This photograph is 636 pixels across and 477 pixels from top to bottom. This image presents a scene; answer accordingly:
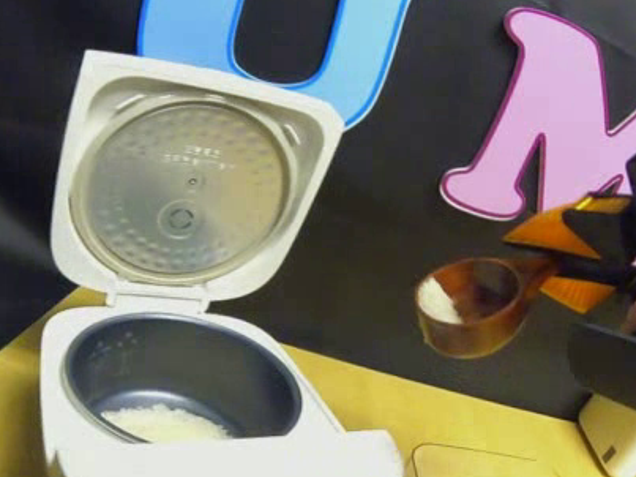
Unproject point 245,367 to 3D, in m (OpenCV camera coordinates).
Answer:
(-0.068, 0.141, 0.472)

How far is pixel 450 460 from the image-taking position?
467mm

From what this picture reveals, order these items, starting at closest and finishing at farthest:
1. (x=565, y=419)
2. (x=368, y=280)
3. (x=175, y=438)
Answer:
(x=175, y=438)
(x=368, y=280)
(x=565, y=419)

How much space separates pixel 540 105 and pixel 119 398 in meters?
0.604

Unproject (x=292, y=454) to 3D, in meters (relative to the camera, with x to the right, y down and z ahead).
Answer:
(-0.010, 0.144, 0.275)

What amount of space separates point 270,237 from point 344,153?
16.9cm

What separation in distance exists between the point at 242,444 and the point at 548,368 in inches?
26.30

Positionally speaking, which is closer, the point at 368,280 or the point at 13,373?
the point at 13,373

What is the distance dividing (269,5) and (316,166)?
0.742ft

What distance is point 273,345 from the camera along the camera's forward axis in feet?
1.606

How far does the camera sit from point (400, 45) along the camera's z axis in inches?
20.96

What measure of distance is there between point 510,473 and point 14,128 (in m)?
0.770

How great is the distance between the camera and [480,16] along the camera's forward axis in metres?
0.509

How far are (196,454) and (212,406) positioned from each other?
26.0 centimetres

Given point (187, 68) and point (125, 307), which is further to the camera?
point (125, 307)

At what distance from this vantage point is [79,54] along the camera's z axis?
527 millimetres

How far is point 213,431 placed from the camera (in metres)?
0.475

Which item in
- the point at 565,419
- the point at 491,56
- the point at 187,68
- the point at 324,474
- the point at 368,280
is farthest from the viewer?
the point at 565,419

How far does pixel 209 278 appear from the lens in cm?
49.9

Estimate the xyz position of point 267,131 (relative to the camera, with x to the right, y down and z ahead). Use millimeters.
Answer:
(-41, -107, 437)

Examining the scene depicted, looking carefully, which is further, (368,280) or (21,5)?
(368,280)

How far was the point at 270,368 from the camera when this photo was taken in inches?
17.81

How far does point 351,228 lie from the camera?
64.8 centimetres
